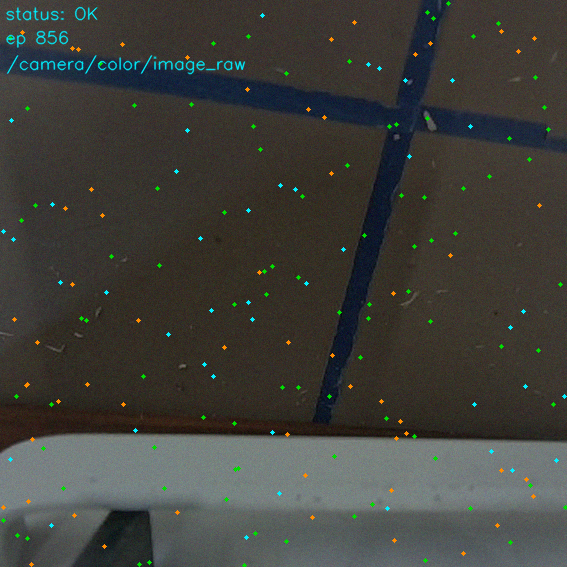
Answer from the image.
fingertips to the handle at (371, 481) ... 2.5 centimetres
